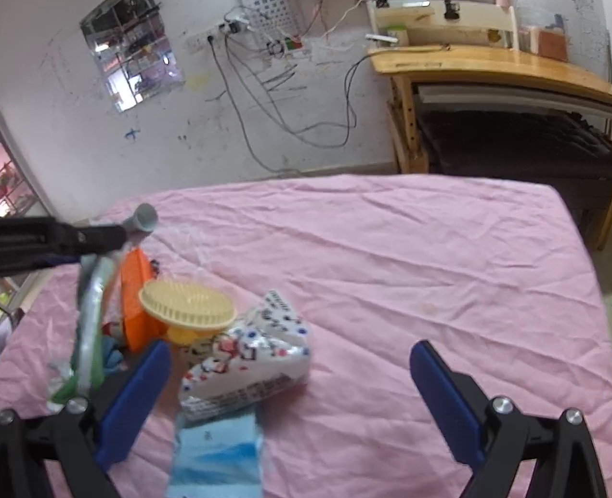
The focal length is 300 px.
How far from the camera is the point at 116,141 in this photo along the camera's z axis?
1.697m

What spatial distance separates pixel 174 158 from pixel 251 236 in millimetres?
1814

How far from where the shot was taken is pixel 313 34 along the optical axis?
1153 millimetres

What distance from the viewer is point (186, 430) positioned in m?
0.123

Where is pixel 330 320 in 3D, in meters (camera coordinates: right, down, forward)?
(0.014, 0.041, 0.169)

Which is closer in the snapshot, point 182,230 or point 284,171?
point 182,230

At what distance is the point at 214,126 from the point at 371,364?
67.54 inches

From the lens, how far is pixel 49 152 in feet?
5.907

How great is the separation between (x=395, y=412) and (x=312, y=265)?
114mm

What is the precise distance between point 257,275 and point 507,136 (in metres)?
1.050

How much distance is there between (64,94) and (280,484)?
8.329 feet

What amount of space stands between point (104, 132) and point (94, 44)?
68.6 centimetres

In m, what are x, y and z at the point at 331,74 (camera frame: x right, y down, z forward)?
(0.136, -0.862, 1.279)

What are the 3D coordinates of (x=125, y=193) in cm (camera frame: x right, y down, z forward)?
(-142.3, -46.2, 201.5)

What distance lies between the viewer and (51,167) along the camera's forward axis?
6.304 ft

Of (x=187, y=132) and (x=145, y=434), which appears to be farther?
(x=187, y=132)

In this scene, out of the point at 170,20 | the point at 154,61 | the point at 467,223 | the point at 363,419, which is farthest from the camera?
the point at 154,61

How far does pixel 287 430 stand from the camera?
0.125 metres

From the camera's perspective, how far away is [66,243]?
0.416 feet

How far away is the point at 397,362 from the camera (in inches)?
5.50

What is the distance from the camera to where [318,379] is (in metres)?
0.143

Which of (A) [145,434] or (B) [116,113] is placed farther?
(B) [116,113]

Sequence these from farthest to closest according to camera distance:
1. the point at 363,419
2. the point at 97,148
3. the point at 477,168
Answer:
the point at 97,148
the point at 477,168
the point at 363,419
